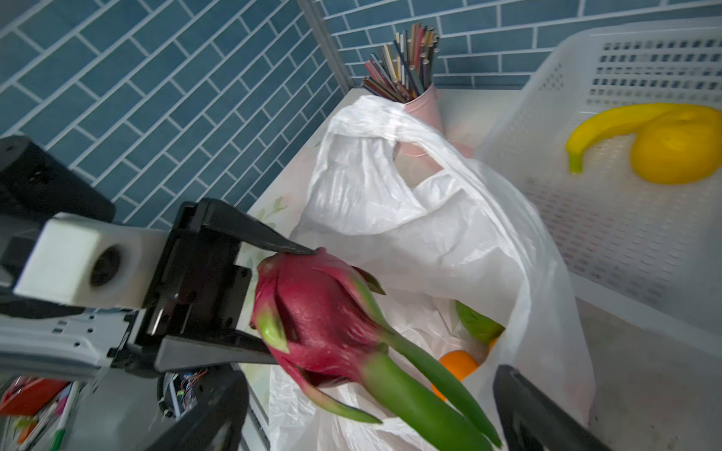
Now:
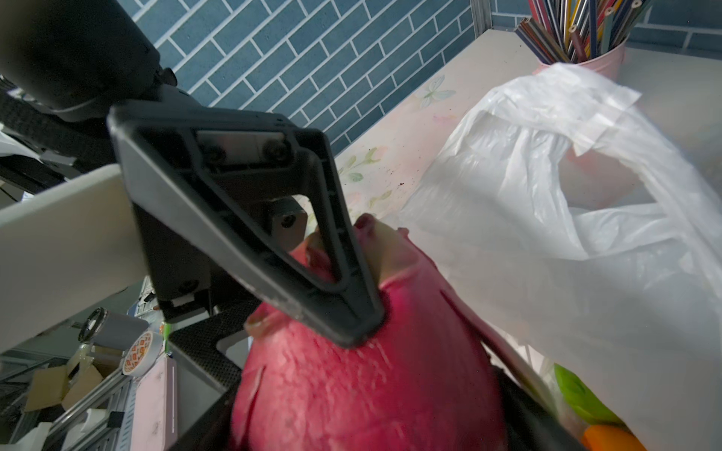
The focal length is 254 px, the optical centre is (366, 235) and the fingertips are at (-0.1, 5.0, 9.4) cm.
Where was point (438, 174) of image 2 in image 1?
[320, 186]
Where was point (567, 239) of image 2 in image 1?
[412, 204]
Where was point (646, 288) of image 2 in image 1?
[470, 222]
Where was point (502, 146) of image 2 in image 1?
[355, 155]
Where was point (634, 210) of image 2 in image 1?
[439, 174]
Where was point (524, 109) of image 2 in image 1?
[353, 126]
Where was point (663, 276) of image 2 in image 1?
[472, 209]
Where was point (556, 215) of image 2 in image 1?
[402, 191]
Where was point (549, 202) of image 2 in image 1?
[395, 184]
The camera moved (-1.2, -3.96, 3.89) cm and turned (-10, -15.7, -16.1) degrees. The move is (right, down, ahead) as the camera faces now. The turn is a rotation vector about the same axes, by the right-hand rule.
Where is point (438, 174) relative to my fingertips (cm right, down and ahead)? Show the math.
In image 1: (320, 186)
Lens distortion: small
With the camera's turn undone = (320, 186) rotated by (10, 15.7, 16.1) degrees = (411, 137)
Parallax in y = 137 - 174 = -37 px
Pixels from centre = 137 - 235 = -98 px
Depth = (focal length × move down - pixels from centre × move ahead) / parallax = (254 × (-3.96) - (-98) × 3.89) / (-37) = (-1005.84 - (-381.22)) / (-37) = -624.62 / (-37) = 16.9 cm
Right of the camera ≈ 4.8 cm
Down from the camera ≈ -3.8 cm
From the fingertips = (right, down, depth) - fingertips = (4.8, -3.8, 16.9) - (-0.1, 5.0, 9.4) = (4.9, -8.8, 7.5) cm
Between the fingers? no
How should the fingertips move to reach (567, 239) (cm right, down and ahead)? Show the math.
In image 1: (412, 204)
Lens distortion: small
With the camera's turn undone = (412, 204) rotated by (10, 15.7, 16.1) degrees = (507, 179)
Parallax in x = 507 - 567 = -60 px
Pixels from centre = 507 - 366 = 141 px
Depth = (focal length × move right - pixels from centre × move ahead) / parallax = (254 × (-1.2) - 141 × 3.89) / (-60) = (-304.8 - 548.49) / (-60) = -853.29 / (-60) = 14.2 cm
Right of the camera = (x - centre x) × depth / focal length = (567 - 366) × 14.2 / 254 = 11.2 cm
Down from the camera = (y - centre y) × depth / focal length = (239 - 235) × 14.2 / 254 = 0.2 cm
From the fingertips = (right, down, depth) - fingertips = (11.2, 0.2, 14.2) - (-0.1, 5.0, 9.4) = (11.3, -4.8, 4.8) cm
Between the fingers? no
